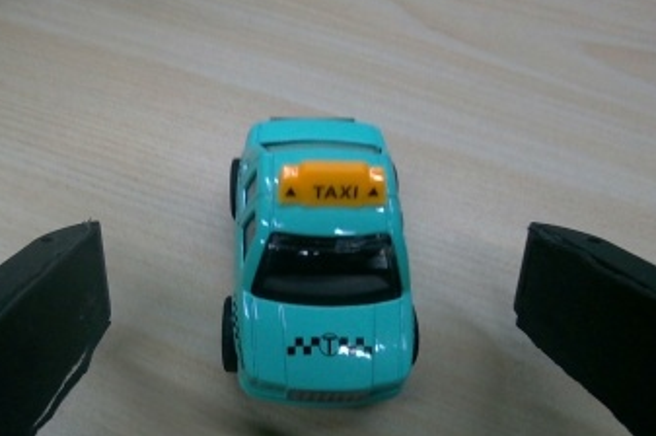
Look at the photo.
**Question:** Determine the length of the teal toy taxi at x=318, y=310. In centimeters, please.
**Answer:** 6.2

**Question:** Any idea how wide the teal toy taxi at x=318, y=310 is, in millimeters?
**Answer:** 33

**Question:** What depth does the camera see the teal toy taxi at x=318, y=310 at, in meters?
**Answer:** 0.080

